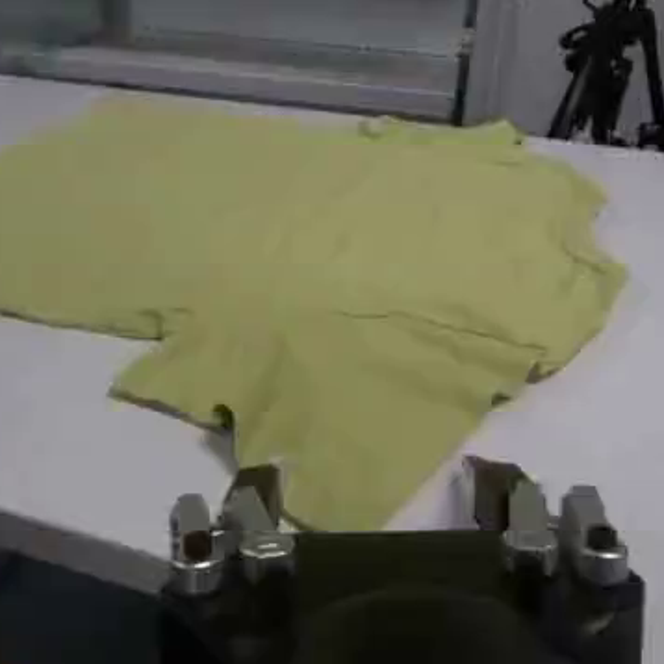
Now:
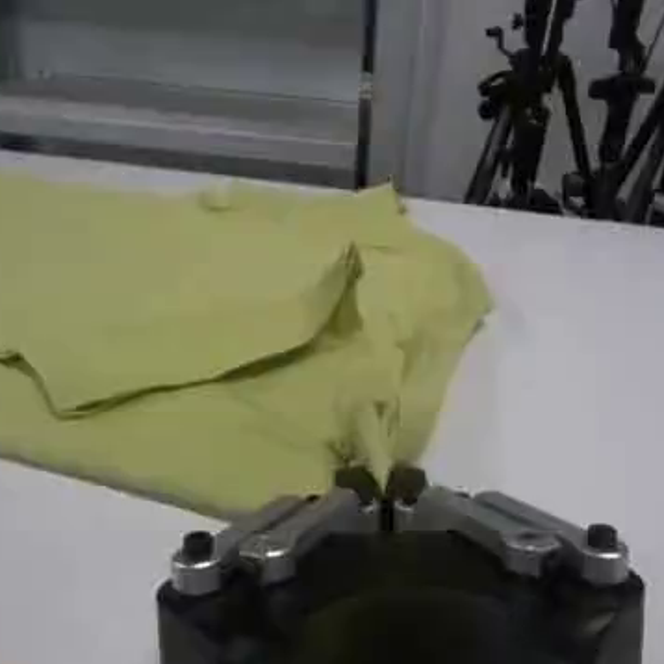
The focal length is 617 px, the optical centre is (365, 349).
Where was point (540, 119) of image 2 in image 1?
[623, 70]
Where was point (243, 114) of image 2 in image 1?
[340, 67]
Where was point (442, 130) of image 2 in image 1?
[520, 83]
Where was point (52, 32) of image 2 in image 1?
out of view
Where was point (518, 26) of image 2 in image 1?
out of view
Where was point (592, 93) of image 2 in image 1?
out of view
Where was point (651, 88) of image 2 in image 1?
out of view
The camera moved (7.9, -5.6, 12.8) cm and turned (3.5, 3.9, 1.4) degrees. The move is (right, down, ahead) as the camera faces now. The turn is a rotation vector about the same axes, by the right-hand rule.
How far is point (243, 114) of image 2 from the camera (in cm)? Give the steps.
Match in image 1: (340, 67)
Lens distortion: small
Corrected for the turn = (340, 67) rotated by (-3.5, -3.9, -1.4) degrees = (293, 111)
Shift in x = 293 − 243 = 50 px
Pixels from centre = 293 − 365 = -72 px
Depth = (focal length × move right − pixels from centre × move ahead) ÷ shift = (617 × 7.9 − (-72) × 12.8) ÷ 50 = (4874.3 − (-921.6)) ÷ 50 = 5795.9 ÷ 50 = 115.9 cm
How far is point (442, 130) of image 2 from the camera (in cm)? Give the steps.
Match in image 1: (520, 83)
Lens distortion: small
Corrected for the turn = (520, 83) rotated by (-3.5, -3.9, -1.4) degrees = (467, 127)
Shift in x = 467 − 442 = 25 px
Pixels from centre = 467 − 365 = 102 px
Depth = (focal length × move right − pixels from centre × move ahead) ÷ shift = (617 × 7.9 − 102 × 12.8) ÷ 25 = (4874.3 − 1305.6) ÷ 25 = 3568.7 ÷ 25 = 142.7 cm
